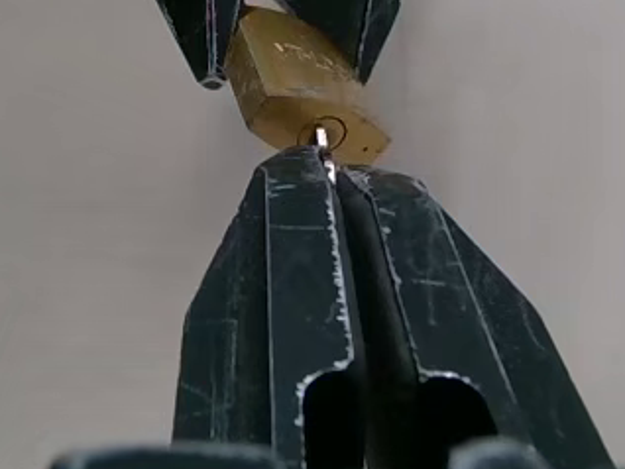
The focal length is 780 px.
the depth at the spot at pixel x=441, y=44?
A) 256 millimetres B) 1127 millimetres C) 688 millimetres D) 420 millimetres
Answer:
A) 256 millimetres
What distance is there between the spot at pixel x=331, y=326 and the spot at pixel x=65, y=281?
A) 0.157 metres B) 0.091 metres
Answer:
A) 0.157 metres
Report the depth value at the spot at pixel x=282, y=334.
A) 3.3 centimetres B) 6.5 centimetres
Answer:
B) 6.5 centimetres
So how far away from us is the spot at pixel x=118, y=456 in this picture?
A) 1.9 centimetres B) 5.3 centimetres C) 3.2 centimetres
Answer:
B) 5.3 centimetres
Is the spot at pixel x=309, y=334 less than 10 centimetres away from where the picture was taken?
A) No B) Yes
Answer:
B) Yes
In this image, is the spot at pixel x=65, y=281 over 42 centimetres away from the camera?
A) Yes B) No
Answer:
B) No
